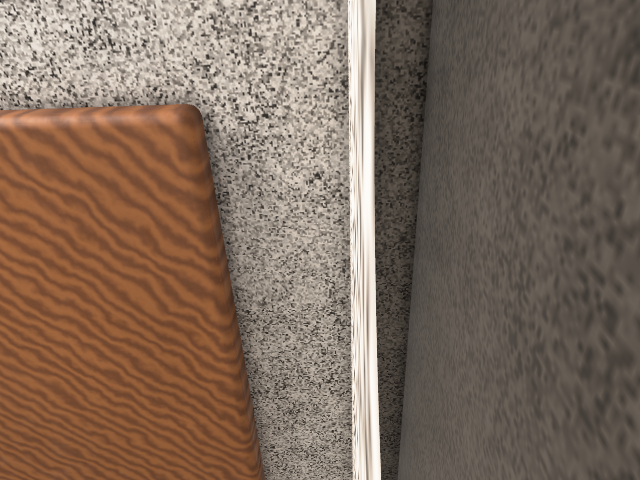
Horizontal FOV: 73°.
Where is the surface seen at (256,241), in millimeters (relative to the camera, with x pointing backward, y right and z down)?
(-822, -120, 3)

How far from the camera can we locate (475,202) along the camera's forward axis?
0.417 metres

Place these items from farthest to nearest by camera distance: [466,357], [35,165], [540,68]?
[35,165] → [466,357] → [540,68]

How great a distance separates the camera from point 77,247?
0.778 meters

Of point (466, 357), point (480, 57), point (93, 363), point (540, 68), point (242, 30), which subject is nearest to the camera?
point (540, 68)

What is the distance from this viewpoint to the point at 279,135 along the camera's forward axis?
2.359 feet

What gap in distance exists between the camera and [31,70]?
2.261 feet

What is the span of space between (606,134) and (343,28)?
1.686 feet

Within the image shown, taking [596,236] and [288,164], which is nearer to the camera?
[596,236]

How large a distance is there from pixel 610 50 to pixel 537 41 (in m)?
0.086

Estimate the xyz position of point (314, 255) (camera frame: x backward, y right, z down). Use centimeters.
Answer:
(-83.0, -1.1, 3.0)

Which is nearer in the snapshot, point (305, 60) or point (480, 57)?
point (480, 57)

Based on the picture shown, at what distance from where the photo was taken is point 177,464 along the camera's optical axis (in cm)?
108.3

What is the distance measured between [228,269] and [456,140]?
1.720ft

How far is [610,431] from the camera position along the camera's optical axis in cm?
20.4

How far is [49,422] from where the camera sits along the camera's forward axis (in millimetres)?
1028

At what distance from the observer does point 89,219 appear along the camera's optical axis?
749 millimetres

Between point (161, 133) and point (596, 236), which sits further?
point (161, 133)

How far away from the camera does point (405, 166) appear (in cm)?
73.4

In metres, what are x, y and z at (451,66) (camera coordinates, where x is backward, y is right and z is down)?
(-0.508, 0.154, -0.203)

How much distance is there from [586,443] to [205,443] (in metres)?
0.986

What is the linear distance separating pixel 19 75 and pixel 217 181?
347 millimetres
